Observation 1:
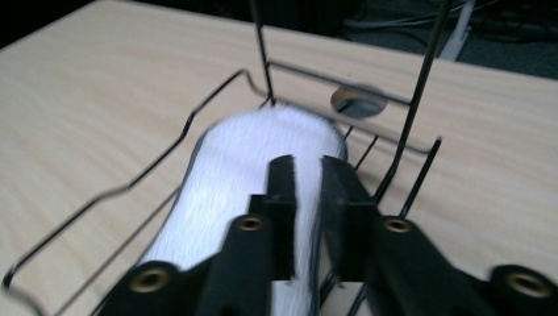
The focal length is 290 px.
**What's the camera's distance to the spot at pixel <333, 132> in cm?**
17.1 cm

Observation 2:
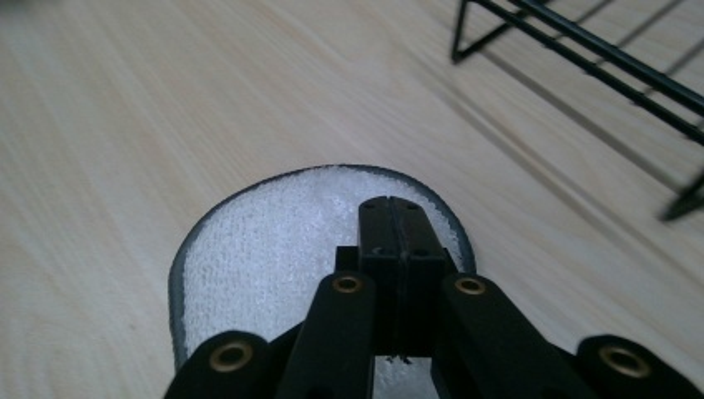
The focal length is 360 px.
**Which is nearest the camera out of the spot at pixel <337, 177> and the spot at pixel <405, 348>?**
the spot at pixel <405, 348>

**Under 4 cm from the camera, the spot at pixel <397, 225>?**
no

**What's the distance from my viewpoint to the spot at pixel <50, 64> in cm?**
18.1 cm

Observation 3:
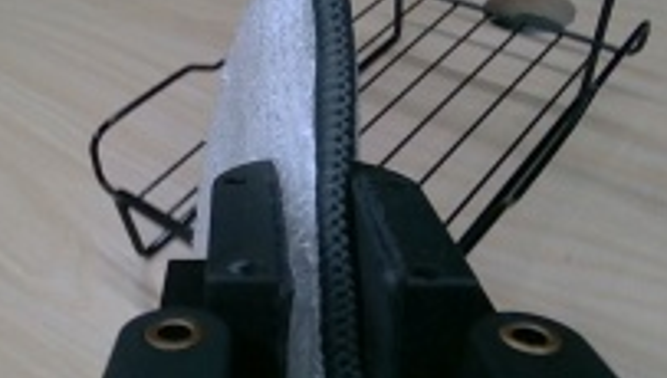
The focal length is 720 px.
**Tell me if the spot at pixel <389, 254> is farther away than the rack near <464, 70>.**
no

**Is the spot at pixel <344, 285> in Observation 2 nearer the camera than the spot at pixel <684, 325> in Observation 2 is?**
yes

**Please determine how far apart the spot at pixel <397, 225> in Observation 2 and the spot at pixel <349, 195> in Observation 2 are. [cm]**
3.7 cm

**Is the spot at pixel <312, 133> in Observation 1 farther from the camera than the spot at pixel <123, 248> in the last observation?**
no

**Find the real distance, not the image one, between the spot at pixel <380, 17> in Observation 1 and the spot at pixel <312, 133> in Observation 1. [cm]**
144.7 cm

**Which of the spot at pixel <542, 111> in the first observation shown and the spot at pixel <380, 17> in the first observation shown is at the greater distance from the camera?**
the spot at pixel <380, 17> in the first observation shown

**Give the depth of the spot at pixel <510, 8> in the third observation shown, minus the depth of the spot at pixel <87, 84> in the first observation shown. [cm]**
6.9 cm

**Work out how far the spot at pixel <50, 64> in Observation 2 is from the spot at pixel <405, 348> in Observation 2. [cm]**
21.8 cm

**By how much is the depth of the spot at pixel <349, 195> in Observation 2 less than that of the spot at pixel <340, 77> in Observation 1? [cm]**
15.6 cm

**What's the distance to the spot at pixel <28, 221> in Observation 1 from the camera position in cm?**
22.9 cm

